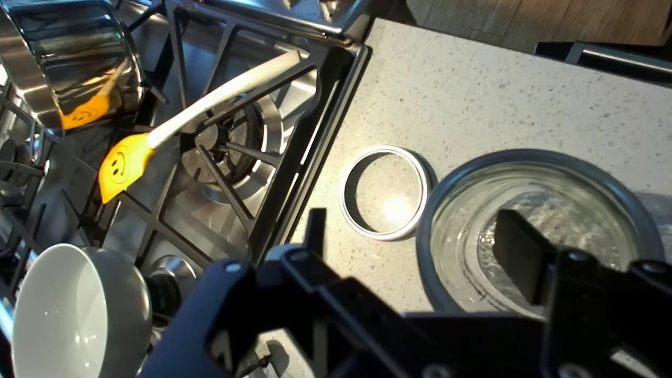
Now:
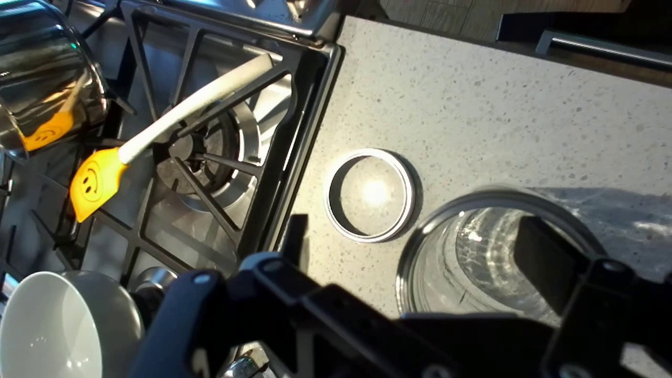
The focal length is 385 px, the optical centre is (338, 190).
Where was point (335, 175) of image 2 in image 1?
[352, 171]
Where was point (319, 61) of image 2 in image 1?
[345, 58]
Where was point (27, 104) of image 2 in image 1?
[69, 84]
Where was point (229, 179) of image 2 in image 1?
[249, 172]
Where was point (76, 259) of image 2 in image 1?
[97, 240]
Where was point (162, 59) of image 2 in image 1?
[198, 57]
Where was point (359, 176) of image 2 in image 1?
[377, 173]
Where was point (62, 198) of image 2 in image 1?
[91, 181]
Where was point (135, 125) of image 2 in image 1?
[167, 115]
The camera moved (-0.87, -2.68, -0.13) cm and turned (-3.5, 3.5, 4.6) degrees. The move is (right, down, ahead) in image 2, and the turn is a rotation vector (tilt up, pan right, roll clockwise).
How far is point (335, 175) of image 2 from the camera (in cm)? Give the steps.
Match in image 1: (352, 171)
Lens distortion: small
Corrected for the turn = (352, 171) rotated by (3.5, -3.5, -4.6) degrees = (326, 147)
Parallax in y = 147 − 175 = -28 px
Pixels from centre = 147 − 190 = -43 px
Depth = (focal length × move down − pixels from centre × move ahead) / parallax = (385 × (-2.68) − (-43) × (-0.13)) / (-28) = (-1031.8 − 5.59) / (-28) = -1037.39 / (-28) = 37.0 cm
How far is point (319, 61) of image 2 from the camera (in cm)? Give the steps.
Match in image 1: (345, 58)
Lens distortion: small
Corrected for the turn = (345, 58) rotated by (3.5, -3.5, -4.6) degrees = (310, 32)
Parallax in y = 32 − 61 = -29 px
Pixels from centre = 32 − 190 = -158 px
Depth = (focal length × move down − pixels from centre × move ahead) / parallax = (385 × (-2.68) − (-158) × (-0.13)) / (-29) = (-1031.8 − 20.54) / (-29) = -1052.34 / (-29) = 36.3 cm
